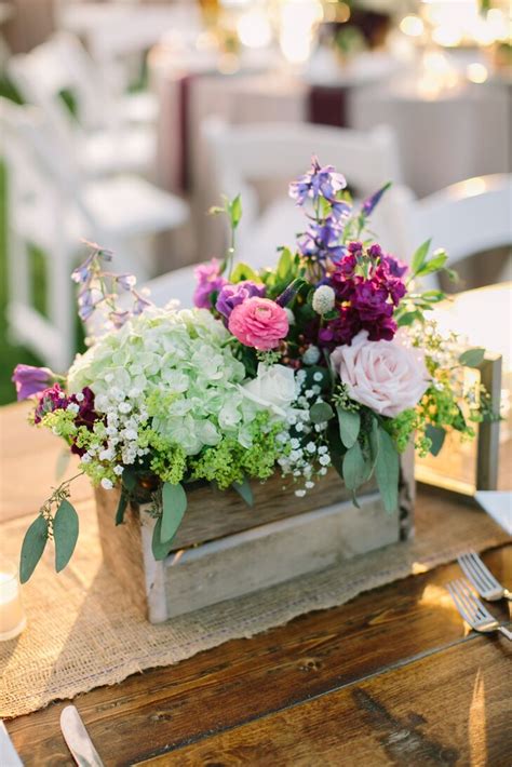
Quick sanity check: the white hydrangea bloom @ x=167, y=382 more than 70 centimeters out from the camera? Yes.
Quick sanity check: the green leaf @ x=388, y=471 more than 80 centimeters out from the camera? Yes.
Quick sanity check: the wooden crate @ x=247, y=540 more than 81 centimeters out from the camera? Yes.
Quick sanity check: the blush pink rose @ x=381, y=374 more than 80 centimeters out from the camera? Yes.
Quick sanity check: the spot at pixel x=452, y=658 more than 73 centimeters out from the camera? Yes.
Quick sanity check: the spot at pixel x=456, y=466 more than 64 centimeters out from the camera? Yes.
